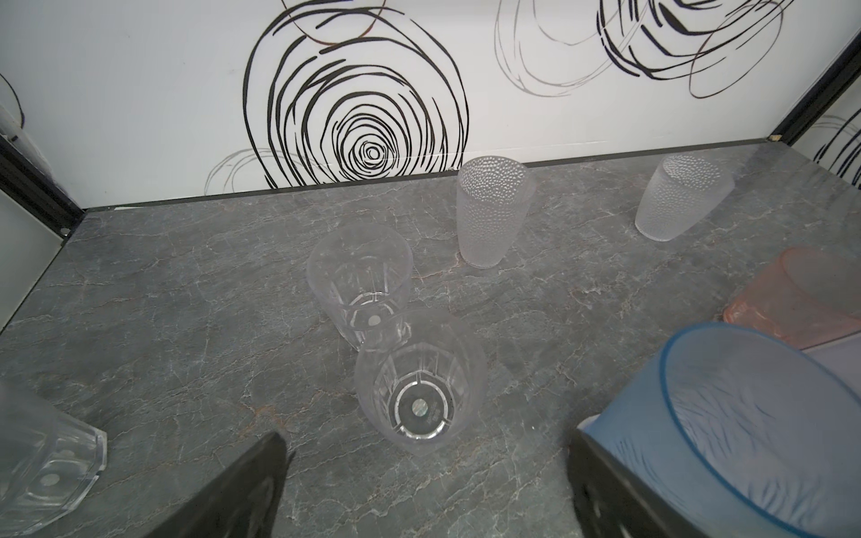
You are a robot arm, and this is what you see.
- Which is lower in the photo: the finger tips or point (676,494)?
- Point (676,494)
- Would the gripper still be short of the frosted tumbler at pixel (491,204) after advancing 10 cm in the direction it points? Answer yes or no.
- Yes
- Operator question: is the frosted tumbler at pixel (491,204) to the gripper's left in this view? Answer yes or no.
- No
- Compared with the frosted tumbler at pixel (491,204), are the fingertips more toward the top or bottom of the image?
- Bottom
